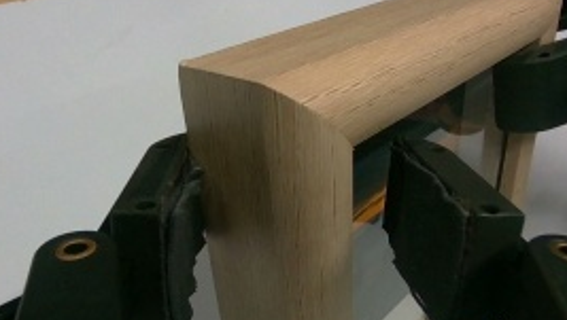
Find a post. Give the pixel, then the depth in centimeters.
x=281, y=253, 8 centimeters
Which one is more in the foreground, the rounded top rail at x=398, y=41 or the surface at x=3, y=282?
The rounded top rail at x=398, y=41
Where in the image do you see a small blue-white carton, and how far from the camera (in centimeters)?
Not in frame
